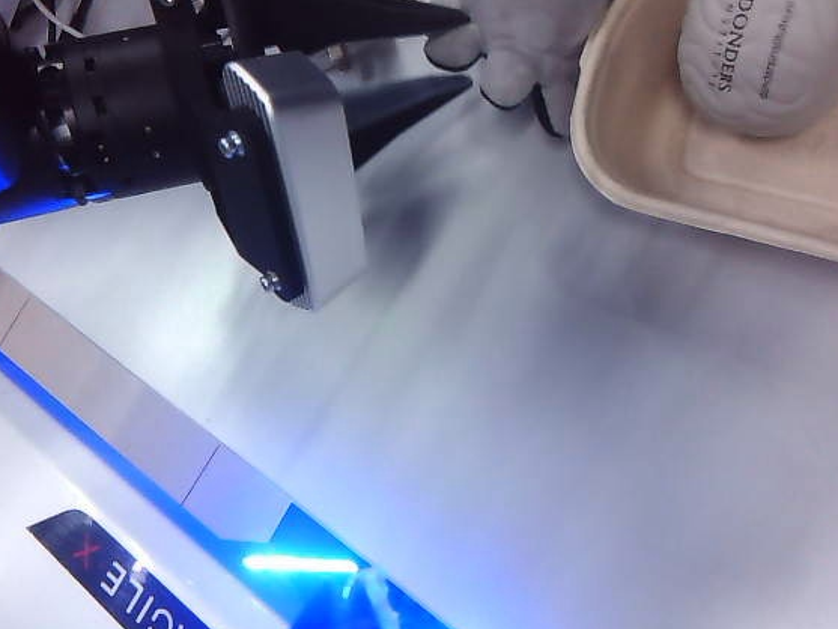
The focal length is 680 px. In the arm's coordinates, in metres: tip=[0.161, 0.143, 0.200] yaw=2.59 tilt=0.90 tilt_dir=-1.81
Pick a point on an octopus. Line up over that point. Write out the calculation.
Octopus: at (531, 12)
Where the gripper would land: (561, 550)
Offset right in the picture ≈ 0.008 m (measured parallel to the ground, though from here the point appears left of the landing spot)
Offset up in the picture ≈ 0.187 m
Picture right, in the arm's axes = (cos(yaw), sin(yaw)) = (cos(2.59), sin(2.59)) = (-0.852, 0.524)
Picture up, in the arm's axes = (-sin(yaw), cos(yaw)) = (-0.524, -0.852)
Move = offset right · picture right + offset up · picture up = 0.008 · (-0.852, 0.524) + 0.187 · (-0.524, -0.852) = (-0.105, -0.155) m
Goal = tip + move = (0.161, 0.143) + (-0.105, -0.155) = (0.056, -0.012) m
Length of the move = √((-0.105)² + (-0.155)²) = 0.187 m
Lined up before the move (within 0.02 m)? 0.187 ≥ 0.02, so no
